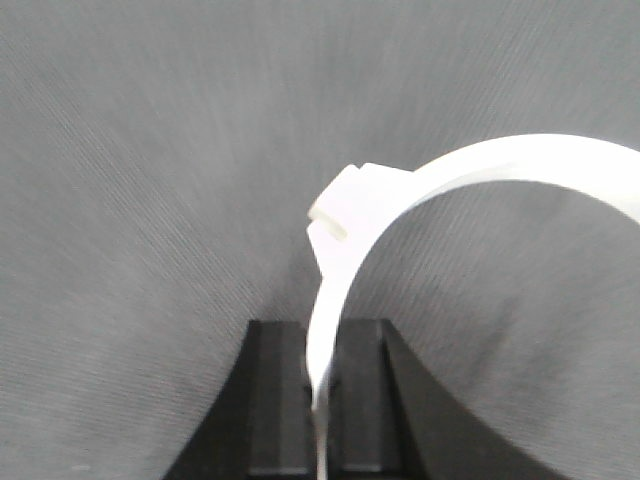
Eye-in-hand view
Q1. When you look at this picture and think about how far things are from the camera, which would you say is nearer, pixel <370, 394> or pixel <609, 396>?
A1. Pixel <370, 394> is the nearer one.

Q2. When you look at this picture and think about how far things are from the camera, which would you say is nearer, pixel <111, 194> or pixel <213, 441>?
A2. Pixel <213, 441> is the nearer one.

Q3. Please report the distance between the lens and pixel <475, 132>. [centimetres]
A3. Depth: 20.8 cm.

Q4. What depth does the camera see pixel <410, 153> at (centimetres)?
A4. About 20.3 cm.

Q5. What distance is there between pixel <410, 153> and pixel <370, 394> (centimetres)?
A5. I get 13.0 cm.

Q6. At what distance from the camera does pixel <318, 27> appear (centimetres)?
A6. Approximately 21.2 cm.

